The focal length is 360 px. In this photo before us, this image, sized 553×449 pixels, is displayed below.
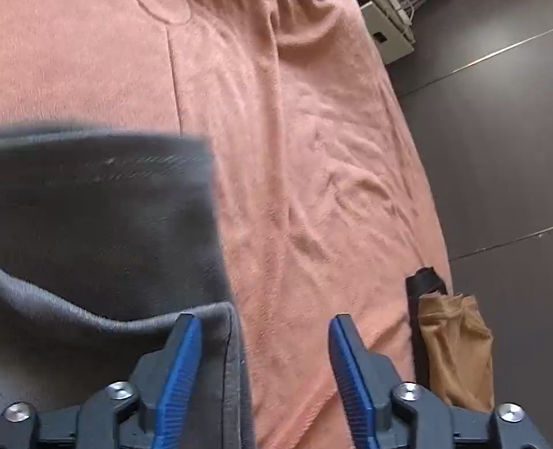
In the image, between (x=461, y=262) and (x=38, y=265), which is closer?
(x=38, y=265)

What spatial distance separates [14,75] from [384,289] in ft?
1.139

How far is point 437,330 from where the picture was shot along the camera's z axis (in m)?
0.339

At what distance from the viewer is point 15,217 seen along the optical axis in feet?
0.376

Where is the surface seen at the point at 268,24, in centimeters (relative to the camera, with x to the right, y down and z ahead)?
(-0.6, -19.3, 30.3)

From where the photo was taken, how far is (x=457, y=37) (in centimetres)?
113.4

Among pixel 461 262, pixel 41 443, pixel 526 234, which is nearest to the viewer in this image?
pixel 41 443

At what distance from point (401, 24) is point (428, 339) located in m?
1.227

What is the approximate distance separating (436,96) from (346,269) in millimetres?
1200

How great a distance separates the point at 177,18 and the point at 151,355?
0.256 m

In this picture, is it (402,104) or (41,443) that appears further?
(402,104)

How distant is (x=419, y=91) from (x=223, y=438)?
1.415 metres

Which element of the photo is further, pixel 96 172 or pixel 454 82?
pixel 454 82

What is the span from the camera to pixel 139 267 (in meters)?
0.142

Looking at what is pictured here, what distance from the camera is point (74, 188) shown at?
130 millimetres

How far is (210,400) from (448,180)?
4.213ft

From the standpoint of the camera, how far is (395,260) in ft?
1.243

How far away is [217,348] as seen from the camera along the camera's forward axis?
0.476 feet

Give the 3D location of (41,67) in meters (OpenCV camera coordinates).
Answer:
(-0.128, -0.087, 0.150)

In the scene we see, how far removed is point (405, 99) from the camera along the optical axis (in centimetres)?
129.9

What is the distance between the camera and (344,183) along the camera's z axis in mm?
344

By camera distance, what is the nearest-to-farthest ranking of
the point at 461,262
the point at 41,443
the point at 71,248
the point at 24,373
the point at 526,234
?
1. the point at 41,443
2. the point at 24,373
3. the point at 71,248
4. the point at 526,234
5. the point at 461,262

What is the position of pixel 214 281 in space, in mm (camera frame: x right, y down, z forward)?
(-29, 27, 162)
